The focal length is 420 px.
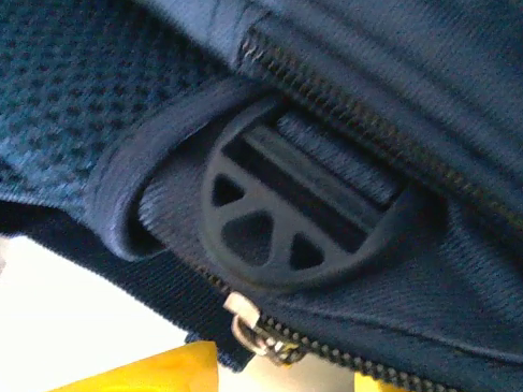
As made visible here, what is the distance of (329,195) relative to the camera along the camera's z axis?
65mm

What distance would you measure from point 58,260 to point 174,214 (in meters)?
0.086

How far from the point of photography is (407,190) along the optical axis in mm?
59

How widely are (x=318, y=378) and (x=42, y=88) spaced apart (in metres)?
0.095

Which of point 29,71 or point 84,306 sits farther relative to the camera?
point 84,306

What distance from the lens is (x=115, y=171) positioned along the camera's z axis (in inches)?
2.80

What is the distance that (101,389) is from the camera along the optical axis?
0.234 ft

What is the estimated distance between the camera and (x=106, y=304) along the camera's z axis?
131 mm

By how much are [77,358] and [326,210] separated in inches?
4.19

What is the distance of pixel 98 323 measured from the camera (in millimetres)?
132

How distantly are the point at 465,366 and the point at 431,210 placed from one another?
2.1cm

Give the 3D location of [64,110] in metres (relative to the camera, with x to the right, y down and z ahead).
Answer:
(-0.034, -0.015, 0.076)

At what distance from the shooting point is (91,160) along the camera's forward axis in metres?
0.074

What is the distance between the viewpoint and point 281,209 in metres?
0.066

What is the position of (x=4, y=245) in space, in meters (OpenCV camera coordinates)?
(-0.084, 0.016, 0.142)

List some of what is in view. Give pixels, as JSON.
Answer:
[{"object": "round black buckle", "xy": [303, 217]}]

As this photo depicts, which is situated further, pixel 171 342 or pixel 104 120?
pixel 171 342

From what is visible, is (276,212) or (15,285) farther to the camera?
(15,285)
